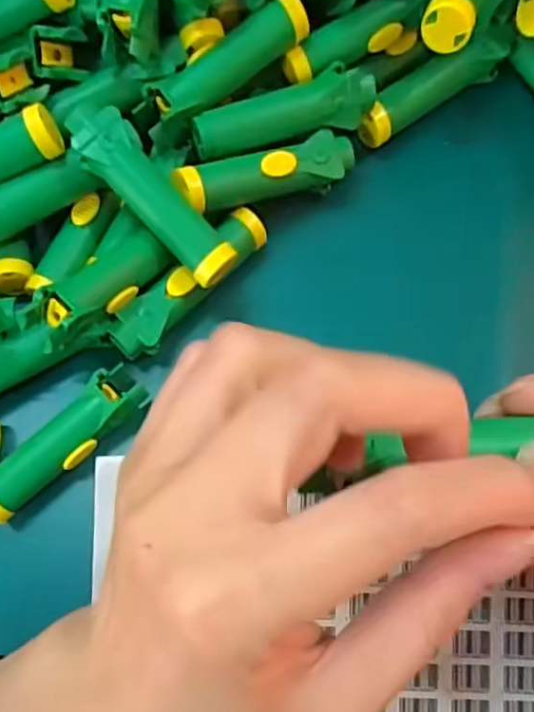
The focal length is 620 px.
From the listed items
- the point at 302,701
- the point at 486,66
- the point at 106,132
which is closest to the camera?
the point at 302,701

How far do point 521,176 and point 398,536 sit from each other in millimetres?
264

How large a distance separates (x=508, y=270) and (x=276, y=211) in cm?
12.6

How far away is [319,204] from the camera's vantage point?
309 millimetres

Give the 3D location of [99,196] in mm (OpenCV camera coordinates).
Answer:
(-73, -67, 288)

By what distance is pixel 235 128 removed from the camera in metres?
0.281

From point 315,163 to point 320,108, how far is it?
21 mm

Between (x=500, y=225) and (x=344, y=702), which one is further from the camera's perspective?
(x=500, y=225)

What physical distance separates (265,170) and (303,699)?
0.697 ft

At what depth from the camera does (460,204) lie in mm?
332

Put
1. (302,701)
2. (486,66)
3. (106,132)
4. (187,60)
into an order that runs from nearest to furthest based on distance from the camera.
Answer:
(302,701)
(106,132)
(187,60)
(486,66)

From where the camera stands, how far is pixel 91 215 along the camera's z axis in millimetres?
286

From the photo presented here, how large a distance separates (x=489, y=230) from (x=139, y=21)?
0.187 meters

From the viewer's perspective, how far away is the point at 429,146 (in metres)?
0.325

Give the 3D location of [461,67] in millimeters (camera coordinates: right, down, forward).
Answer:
(89, -127, 317)

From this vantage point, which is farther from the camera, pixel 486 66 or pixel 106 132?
pixel 486 66

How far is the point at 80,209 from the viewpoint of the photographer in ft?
0.935

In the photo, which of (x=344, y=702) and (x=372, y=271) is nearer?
(x=344, y=702)

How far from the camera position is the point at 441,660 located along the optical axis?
0.224 meters

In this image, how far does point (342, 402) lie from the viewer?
4.91 inches

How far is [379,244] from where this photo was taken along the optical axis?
32.1 centimetres

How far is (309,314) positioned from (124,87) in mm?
124

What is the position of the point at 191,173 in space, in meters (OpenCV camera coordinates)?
(-0.031, -0.071, 0.268)
